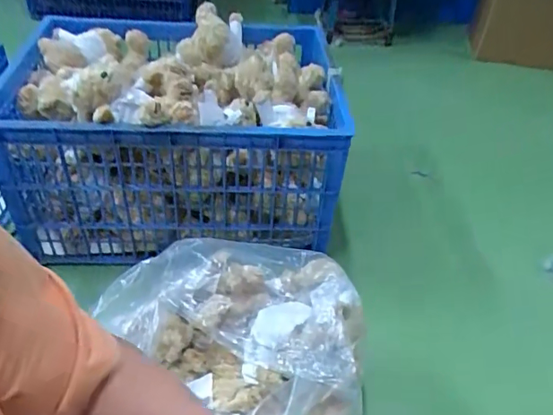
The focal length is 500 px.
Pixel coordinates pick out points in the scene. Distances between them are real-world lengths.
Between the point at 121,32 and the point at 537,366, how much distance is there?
66.94 inches

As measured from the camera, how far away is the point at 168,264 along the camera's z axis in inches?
36.74

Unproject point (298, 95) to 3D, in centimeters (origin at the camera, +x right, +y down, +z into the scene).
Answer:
(5.6, -27.8, 125.2)

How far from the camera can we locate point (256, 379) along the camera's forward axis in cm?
90.7

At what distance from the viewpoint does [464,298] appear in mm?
1865

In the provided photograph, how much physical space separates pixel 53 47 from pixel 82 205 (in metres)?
0.437

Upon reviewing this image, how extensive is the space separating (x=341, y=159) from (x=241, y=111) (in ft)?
0.863

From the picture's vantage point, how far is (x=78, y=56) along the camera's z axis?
1.327 metres

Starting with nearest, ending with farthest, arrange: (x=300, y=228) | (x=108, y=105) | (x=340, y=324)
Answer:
(x=340, y=324)
(x=108, y=105)
(x=300, y=228)

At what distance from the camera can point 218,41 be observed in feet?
4.641

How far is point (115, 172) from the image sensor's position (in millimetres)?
1164

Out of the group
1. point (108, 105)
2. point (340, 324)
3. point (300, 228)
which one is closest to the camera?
point (340, 324)

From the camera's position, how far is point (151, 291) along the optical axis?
36.97 inches

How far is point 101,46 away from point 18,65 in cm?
22.4

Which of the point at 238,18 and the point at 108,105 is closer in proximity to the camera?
the point at 108,105

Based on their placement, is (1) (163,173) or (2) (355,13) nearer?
(1) (163,173)

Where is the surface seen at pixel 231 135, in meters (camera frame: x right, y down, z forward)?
(-0.099, -0.158, 1.110)

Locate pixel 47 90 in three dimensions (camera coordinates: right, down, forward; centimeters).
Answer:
(-52.4, -26.5, 115.4)

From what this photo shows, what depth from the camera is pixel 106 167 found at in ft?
3.783

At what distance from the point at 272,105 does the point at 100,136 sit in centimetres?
40.3

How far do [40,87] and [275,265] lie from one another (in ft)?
2.239

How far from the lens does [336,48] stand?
2.712 m

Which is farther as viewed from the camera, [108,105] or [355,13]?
[355,13]
